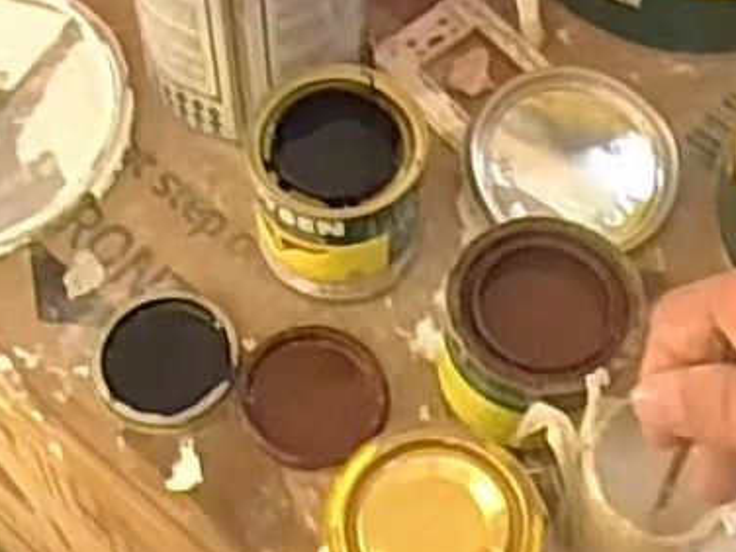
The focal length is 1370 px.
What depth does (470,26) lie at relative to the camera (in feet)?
2.15

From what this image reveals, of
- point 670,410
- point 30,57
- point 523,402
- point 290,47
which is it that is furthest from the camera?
point 30,57

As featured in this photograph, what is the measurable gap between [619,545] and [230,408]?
0.17m

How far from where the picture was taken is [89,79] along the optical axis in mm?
638

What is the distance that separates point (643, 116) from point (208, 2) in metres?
0.21

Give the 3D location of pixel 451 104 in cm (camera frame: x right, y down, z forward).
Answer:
(3.8, -7.9, 63.2)

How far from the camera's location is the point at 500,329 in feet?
1.70

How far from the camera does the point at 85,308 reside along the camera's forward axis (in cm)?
59.7

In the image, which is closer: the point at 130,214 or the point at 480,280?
the point at 480,280

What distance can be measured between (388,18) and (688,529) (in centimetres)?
30.2

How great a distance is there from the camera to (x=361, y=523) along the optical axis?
473 millimetres

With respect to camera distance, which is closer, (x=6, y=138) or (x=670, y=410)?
(x=670, y=410)

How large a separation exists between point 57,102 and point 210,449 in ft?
0.61

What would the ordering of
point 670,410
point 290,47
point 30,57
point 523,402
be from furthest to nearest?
point 30,57 > point 290,47 > point 523,402 > point 670,410

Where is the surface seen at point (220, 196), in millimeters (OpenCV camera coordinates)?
(-67, -36, 619)

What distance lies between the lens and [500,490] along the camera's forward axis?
472mm

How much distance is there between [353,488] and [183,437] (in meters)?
0.12

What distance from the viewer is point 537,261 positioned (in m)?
0.52

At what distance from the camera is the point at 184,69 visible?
59.6cm

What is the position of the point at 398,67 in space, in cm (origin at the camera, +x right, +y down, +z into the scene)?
(1.4, -9.8, 64.0)

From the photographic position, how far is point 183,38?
1.883 feet

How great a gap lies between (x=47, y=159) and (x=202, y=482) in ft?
0.56

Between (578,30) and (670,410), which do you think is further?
(578,30)
